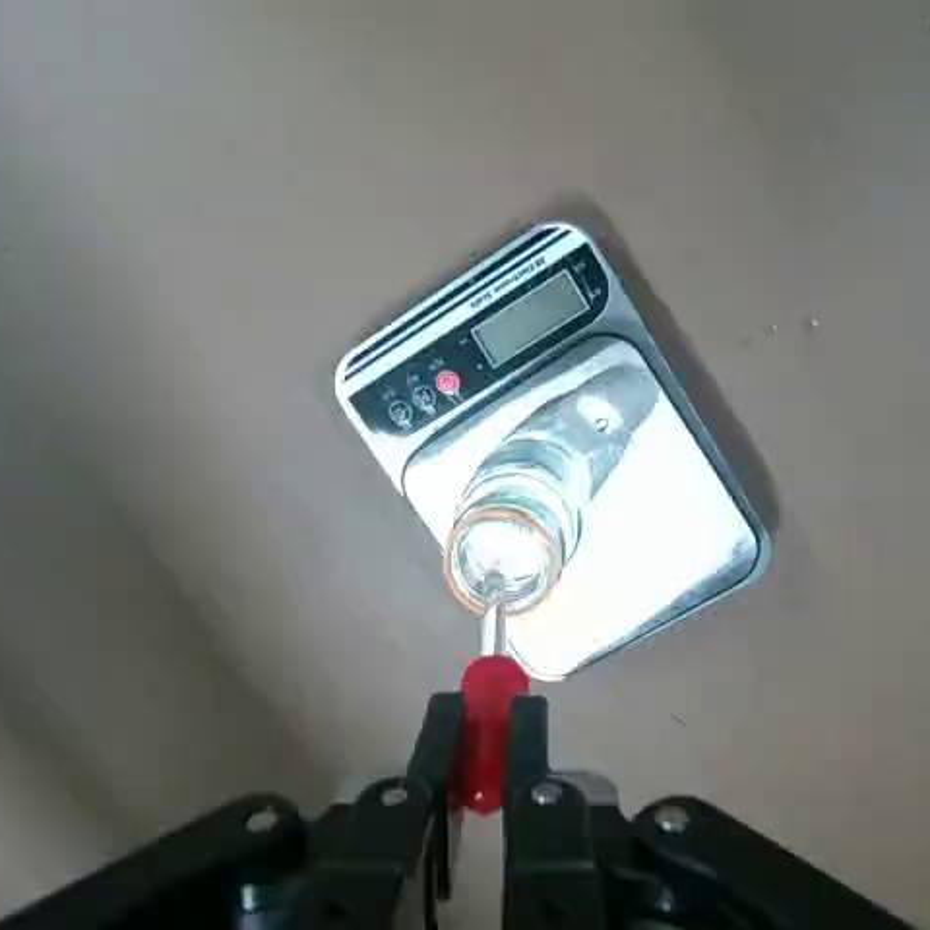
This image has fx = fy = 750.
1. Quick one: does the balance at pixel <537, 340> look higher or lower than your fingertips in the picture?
Higher.
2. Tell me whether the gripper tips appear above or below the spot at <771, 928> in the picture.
Above.
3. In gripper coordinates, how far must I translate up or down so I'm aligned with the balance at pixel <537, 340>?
9.2 centimeters up.
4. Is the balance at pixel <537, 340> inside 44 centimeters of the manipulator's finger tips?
Yes.
